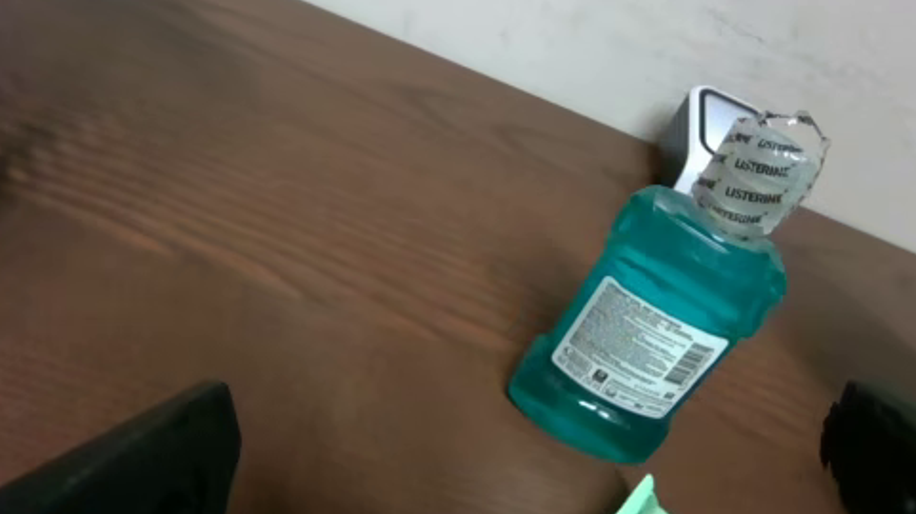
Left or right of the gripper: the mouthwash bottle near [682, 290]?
right
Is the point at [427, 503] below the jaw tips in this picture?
yes
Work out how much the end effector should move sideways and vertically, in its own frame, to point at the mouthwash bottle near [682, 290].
6.1 cm to the right, 6.7 cm down
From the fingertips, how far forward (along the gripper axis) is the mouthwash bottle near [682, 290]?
roughly 13.2 cm
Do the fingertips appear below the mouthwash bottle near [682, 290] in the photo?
yes
